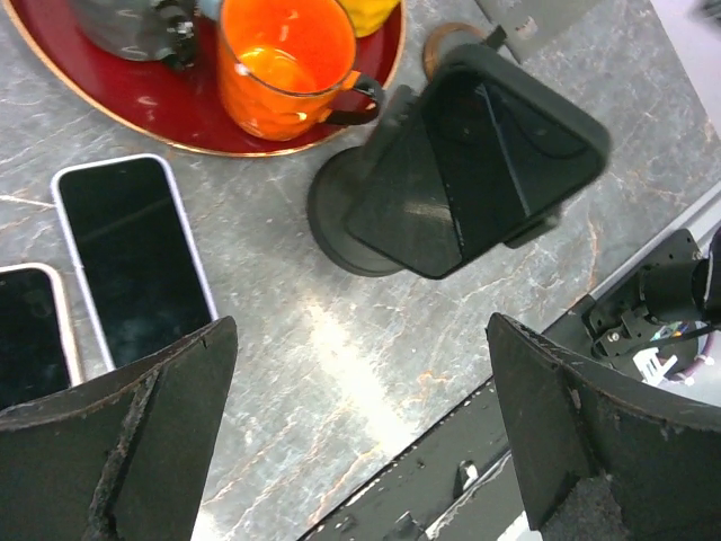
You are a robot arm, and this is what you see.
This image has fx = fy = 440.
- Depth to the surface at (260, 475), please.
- 0.323 m
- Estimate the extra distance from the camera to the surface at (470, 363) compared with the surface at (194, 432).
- 0.285 m
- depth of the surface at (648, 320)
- 0.467 m
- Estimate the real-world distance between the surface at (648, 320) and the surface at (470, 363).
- 0.220 m
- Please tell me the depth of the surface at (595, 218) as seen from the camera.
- 0.478 m
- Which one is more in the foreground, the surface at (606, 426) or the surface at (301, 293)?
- the surface at (606, 426)
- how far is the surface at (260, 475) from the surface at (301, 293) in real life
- 0.138 m
